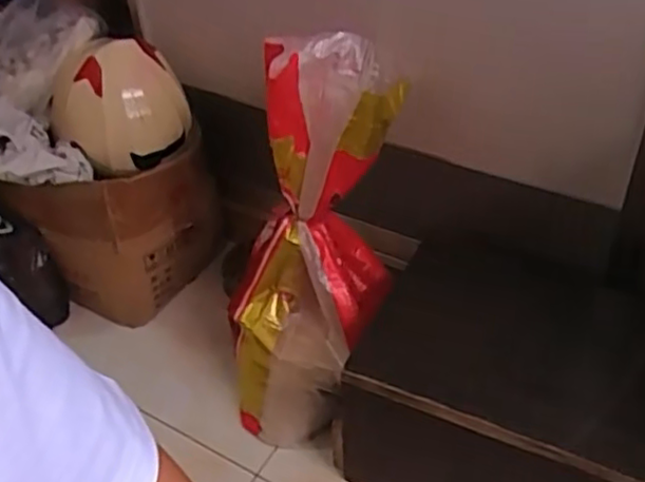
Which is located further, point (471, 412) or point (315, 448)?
point (315, 448)

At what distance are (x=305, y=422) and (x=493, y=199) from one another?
470 millimetres

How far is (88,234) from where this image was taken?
1.26 meters

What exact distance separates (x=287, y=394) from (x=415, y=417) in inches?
8.49

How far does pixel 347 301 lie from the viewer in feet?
3.62

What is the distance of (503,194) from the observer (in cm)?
117.0

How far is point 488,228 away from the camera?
1222mm

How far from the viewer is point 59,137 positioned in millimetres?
1285

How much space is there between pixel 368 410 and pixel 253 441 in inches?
8.92

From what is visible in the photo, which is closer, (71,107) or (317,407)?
(317,407)

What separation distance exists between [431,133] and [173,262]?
54.8cm

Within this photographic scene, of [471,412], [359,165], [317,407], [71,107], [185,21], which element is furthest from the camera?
[185,21]

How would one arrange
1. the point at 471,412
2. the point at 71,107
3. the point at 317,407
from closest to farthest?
the point at 471,412 < the point at 317,407 < the point at 71,107

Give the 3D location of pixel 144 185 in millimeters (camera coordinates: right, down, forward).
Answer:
(-302, -95, 1217)

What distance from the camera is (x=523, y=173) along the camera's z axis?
1131mm

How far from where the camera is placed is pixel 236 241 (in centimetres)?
155.1

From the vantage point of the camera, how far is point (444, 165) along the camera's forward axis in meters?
1.20

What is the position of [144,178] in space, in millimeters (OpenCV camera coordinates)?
(-298, -104, 1203)

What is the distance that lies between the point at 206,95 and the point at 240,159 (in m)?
0.15

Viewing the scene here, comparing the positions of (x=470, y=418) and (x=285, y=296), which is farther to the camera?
(x=285, y=296)

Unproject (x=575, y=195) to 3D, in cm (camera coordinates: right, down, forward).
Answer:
(38.5, -6.9, 110.2)

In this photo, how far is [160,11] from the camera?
1.39 m

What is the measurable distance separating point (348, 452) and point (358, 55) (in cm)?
60.7
